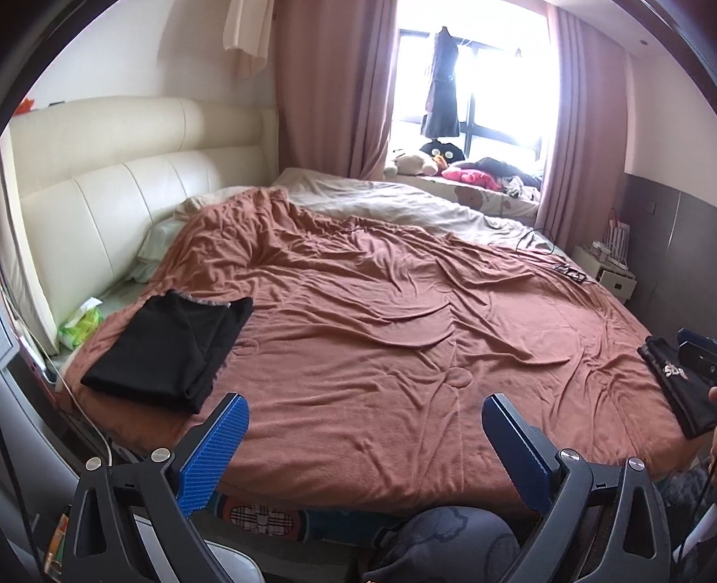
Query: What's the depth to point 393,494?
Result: approx. 26.7 cm
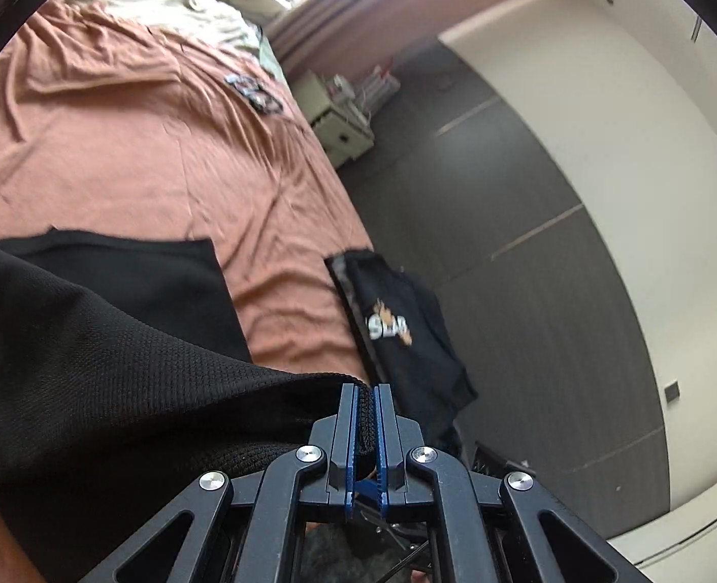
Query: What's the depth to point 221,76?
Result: approx. 52.4 cm
